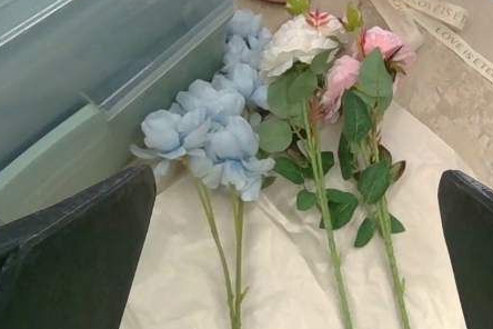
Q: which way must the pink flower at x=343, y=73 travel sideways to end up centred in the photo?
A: left
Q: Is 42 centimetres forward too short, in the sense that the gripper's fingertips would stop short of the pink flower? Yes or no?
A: no
